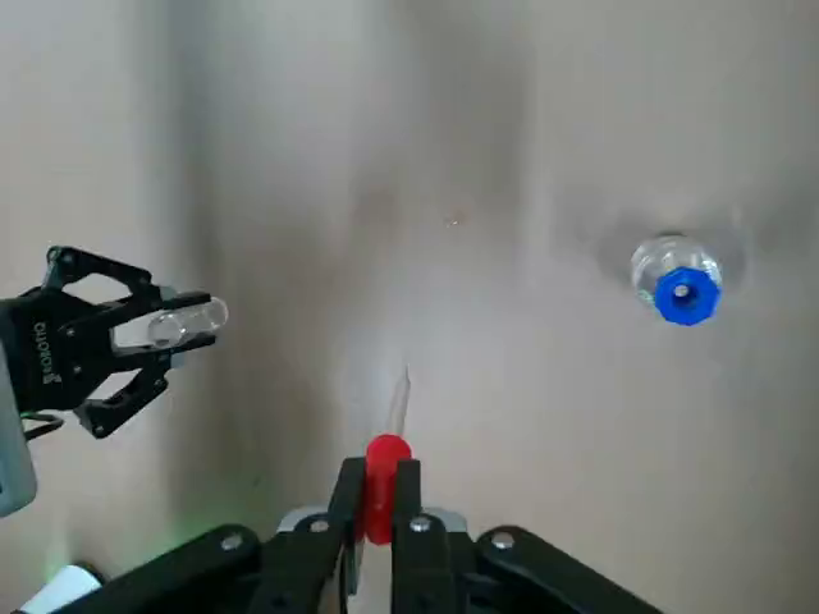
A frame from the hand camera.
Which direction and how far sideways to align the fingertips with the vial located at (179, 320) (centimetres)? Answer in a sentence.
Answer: Measured left/right from the fingertips, the vial located at (179, 320) sits 16.8 cm left.
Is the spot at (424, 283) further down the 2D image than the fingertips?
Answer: No.
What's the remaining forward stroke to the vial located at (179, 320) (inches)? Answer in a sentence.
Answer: The forward distance from the fingertips along the gripper's pointing direction to the vial located at (179, 320) is 8.7 in.
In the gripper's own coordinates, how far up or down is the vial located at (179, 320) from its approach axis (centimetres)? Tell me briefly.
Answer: Shift 2.1 cm up.
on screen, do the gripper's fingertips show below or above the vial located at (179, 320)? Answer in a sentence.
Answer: The gripper's fingertips appear below the vial located at (179, 320) in the shot.
